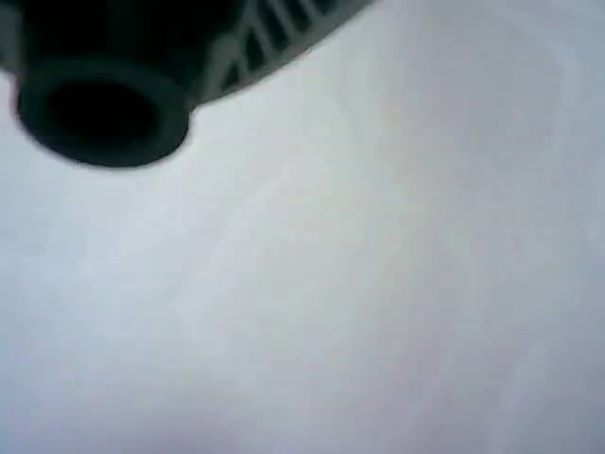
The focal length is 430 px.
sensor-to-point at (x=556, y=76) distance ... 7.4 inches
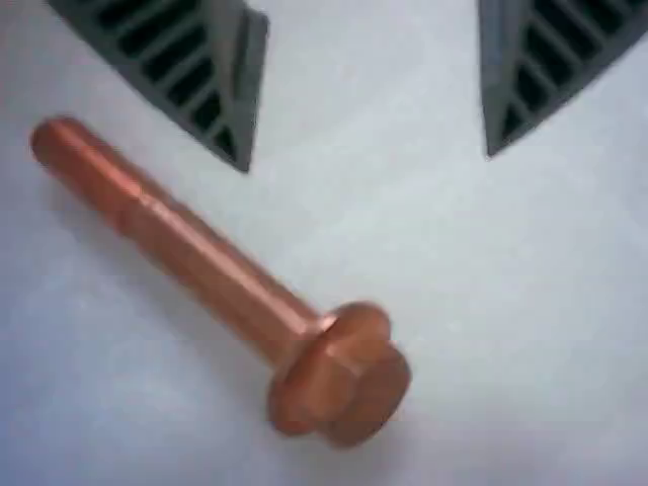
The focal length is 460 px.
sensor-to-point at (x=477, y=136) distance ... 5.3 inches
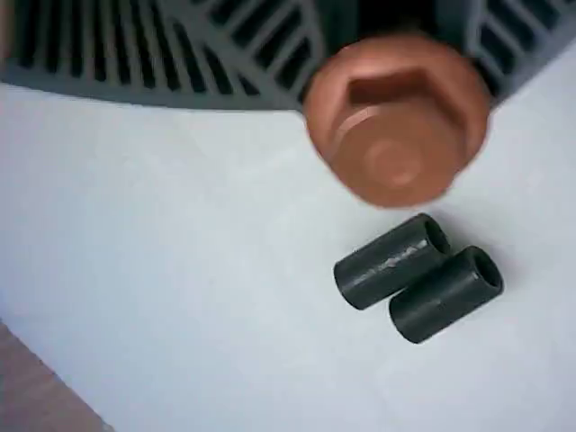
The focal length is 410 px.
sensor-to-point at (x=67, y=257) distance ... 8.7 inches
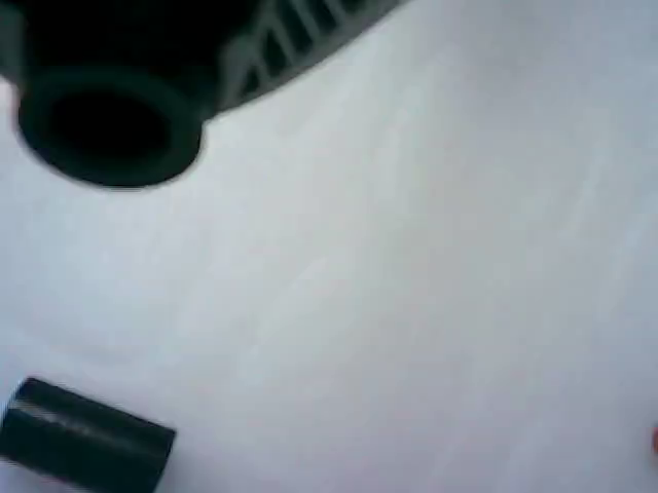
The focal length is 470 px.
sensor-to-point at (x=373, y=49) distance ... 9.8 inches
